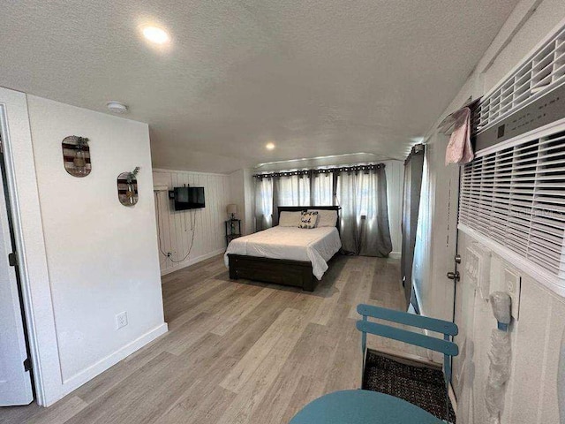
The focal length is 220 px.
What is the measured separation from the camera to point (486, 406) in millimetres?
838

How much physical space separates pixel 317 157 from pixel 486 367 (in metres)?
4.04

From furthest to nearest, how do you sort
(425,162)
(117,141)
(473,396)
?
1. (425,162)
2. (117,141)
3. (473,396)

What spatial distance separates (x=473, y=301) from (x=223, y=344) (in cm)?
199

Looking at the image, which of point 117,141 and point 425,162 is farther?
point 425,162

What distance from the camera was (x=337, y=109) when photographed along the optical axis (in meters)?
1.87

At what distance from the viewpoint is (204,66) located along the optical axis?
1.19 meters

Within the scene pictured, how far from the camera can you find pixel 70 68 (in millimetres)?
1178

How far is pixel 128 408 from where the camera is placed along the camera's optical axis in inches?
59.3

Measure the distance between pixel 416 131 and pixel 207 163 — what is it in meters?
3.60

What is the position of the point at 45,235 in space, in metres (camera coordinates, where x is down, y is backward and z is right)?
(0.16, -1.54, -1.64)

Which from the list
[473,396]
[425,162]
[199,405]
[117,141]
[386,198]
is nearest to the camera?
[473,396]

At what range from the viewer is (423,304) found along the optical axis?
229 cm

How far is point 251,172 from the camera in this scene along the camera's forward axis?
227 inches

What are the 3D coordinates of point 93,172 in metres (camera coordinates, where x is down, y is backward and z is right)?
(-0.31, -1.77, -1.51)

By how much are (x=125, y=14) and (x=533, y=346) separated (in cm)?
173

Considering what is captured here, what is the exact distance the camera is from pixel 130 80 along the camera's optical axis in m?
1.32

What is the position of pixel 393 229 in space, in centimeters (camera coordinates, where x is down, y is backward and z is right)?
(37, -480, 239)

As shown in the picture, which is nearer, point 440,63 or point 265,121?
point 440,63

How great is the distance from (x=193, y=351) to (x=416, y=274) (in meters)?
2.78

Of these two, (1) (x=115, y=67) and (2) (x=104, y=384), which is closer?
(1) (x=115, y=67)

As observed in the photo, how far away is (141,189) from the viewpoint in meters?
2.11

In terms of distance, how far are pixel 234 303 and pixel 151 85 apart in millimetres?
2518
